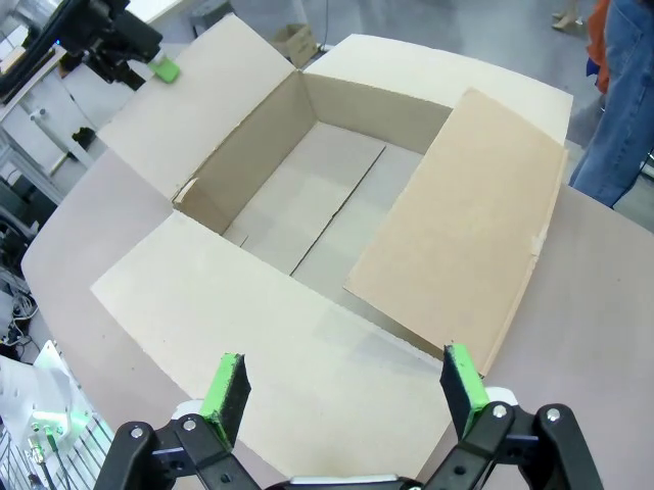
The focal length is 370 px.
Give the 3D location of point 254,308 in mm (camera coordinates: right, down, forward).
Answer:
(-60, 46, 298)

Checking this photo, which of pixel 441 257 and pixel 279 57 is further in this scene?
pixel 279 57

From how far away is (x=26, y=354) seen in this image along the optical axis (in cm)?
144.5

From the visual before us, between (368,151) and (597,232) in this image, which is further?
(368,151)

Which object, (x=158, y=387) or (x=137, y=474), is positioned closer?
(x=137, y=474)

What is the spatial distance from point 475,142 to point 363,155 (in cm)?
21.1

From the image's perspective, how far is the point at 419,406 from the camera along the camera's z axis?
0.237 metres

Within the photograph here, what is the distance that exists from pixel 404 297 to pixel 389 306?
12 millimetres

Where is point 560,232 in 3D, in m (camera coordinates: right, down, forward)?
(0.275, -0.025, 0.379)

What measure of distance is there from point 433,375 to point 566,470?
0.598 feet

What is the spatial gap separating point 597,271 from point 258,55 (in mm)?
492

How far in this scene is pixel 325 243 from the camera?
0.437 metres

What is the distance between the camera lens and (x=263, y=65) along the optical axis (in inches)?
16.95

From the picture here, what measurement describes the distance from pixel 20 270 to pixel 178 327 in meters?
1.986

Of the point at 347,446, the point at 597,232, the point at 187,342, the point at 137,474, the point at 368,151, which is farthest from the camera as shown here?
the point at 368,151

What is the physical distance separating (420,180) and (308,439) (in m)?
0.210

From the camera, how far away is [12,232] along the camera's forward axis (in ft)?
5.064

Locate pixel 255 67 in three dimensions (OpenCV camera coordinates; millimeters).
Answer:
(-91, -236, 426)

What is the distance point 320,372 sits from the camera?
0.851ft

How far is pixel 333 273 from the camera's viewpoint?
1.364 ft

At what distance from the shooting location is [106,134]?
0.343 meters

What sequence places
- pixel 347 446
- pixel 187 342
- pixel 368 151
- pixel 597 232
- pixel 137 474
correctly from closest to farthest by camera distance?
1. pixel 137 474
2. pixel 347 446
3. pixel 187 342
4. pixel 597 232
5. pixel 368 151

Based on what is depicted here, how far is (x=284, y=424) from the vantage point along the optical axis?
0.236 metres
